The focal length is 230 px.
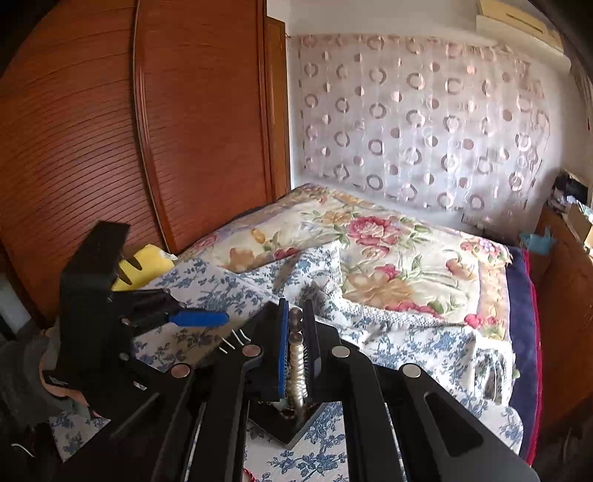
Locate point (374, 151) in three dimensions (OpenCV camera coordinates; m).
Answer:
(0.677, -0.852, 1.754)

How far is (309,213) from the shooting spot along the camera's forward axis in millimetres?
1199

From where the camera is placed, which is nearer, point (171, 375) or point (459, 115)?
point (171, 375)

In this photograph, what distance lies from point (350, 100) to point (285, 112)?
661 millimetres

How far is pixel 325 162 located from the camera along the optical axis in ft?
6.831

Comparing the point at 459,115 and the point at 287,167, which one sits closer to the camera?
the point at 459,115

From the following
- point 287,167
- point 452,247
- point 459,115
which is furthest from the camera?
point 287,167

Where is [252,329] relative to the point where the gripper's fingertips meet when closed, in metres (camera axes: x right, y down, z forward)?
(-0.052, 0.059, 0.132)

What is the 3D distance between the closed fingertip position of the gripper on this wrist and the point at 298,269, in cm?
62.9

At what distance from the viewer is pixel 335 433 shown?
183mm

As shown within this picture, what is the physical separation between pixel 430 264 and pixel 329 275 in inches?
18.21

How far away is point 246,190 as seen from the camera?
1.230 m

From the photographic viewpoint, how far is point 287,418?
16.4cm

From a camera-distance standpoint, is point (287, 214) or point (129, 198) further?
point (287, 214)

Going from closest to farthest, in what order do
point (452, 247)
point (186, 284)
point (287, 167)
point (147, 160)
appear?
point (186, 284), point (147, 160), point (452, 247), point (287, 167)

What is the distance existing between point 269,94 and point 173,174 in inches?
28.17

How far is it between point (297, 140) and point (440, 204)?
1.484m

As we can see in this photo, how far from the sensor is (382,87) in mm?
1406

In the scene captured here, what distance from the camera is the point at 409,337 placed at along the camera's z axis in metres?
0.486

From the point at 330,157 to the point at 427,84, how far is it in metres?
1.158

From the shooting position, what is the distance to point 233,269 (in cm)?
81.0

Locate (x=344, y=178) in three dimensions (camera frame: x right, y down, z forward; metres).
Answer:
(0.464, -0.681, 2.056)

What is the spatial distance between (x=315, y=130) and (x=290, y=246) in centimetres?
150.6

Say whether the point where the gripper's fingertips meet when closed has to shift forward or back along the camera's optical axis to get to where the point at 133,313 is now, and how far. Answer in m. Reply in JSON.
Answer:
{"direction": "forward", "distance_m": 0.028}

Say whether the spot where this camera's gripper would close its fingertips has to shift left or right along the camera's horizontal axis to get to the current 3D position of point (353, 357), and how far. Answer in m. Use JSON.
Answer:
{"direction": "right", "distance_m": 0.020}

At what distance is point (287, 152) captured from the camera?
2183 mm

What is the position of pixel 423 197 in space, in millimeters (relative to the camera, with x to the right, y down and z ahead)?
(1091, -449, 1694)
